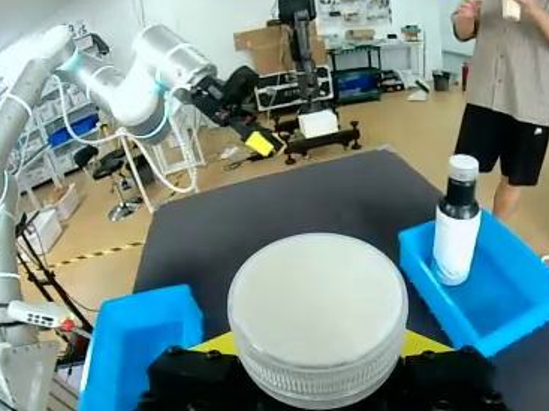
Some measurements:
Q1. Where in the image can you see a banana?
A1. I don't see any banana in this image.

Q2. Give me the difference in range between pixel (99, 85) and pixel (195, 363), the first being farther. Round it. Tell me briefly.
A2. Pixel (99, 85) is farther from the camera than pixel (195, 363) by 2 ft.

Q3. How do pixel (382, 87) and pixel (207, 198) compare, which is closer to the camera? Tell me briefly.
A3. Looking at pixel (382, 87) and pixel (207, 198), the camera sits closer to pixel (207, 198).

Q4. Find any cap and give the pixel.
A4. (317, 320)

